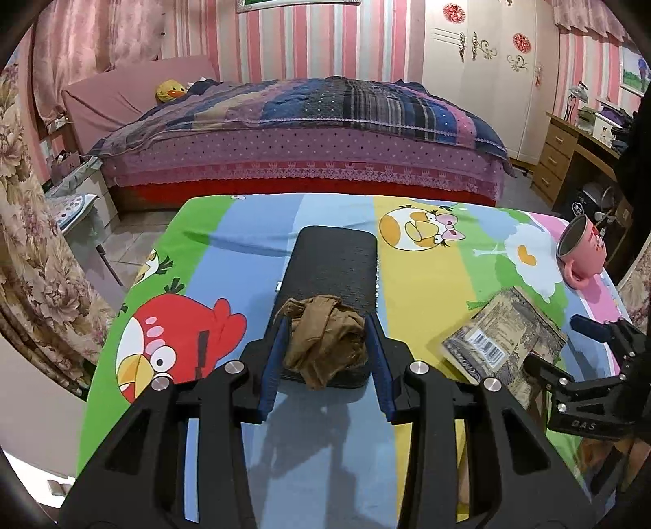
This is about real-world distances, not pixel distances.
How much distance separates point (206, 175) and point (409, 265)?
1.034 metres

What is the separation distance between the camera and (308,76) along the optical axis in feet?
7.291

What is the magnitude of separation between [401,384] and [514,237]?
32.0 cm

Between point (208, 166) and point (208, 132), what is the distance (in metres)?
0.157

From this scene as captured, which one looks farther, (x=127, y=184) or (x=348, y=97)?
(x=127, y=184)

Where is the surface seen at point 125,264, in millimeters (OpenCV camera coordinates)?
(-965, 27, 931)

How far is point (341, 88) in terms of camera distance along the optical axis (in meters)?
1.081

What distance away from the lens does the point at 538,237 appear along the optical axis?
0.276 m

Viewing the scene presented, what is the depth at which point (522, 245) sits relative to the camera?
0.264 m

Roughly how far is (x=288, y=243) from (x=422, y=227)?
0.153 meters

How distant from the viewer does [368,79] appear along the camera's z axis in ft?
7.193

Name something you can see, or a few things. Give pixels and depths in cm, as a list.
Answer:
- cartoon-print counter [228, 252]: 25.5 cm
- crumpled brown wad [323, 339]: 10.8 cm
- black case [335, 265]: 22.3 cm

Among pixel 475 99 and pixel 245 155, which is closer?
pixel 245 155

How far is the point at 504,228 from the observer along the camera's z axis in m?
0.285

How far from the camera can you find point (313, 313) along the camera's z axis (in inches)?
4.57

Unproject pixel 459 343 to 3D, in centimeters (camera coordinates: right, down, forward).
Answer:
(10.2, 6.4, 16.5)

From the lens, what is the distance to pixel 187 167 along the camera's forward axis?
96.0 centimetres
